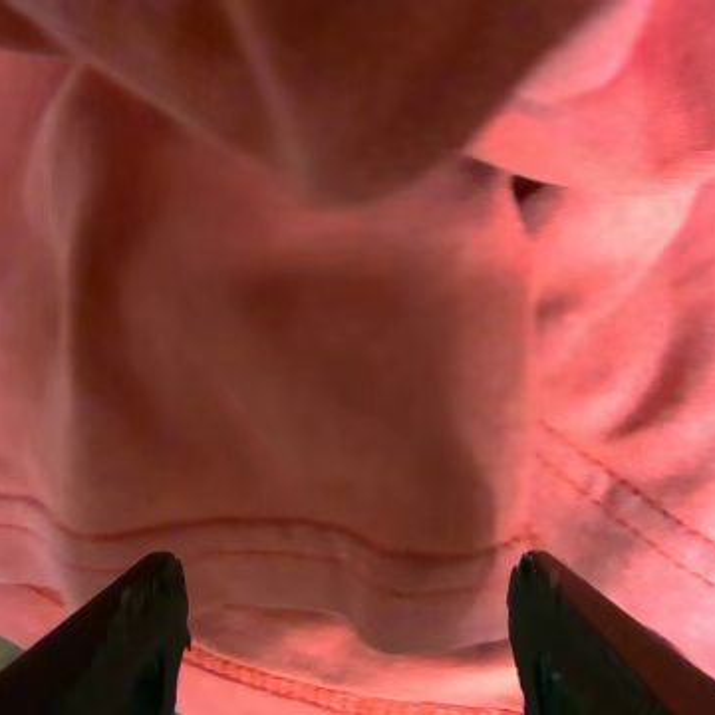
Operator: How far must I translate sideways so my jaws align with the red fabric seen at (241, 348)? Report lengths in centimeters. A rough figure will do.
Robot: 2 cm to the left
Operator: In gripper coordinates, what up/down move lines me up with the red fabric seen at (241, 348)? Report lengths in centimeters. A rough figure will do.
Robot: 2 cm up
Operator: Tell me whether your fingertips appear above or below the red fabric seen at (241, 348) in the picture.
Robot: below
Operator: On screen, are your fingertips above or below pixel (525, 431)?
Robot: below
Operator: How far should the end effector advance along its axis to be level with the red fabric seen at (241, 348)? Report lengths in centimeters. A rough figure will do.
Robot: 3 cm
